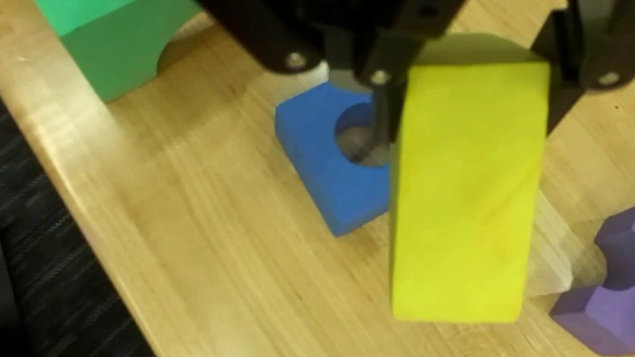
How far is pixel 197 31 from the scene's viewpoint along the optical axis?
0.311 metres

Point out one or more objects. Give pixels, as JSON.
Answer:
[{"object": "yellow wedge-shaped block", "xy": [470, 196]}]

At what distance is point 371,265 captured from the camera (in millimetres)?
278

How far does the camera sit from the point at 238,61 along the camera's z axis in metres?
0.304

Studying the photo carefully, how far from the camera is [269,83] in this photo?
0.301m

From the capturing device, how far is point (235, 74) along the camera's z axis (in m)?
0.302

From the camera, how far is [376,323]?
0.272 metres
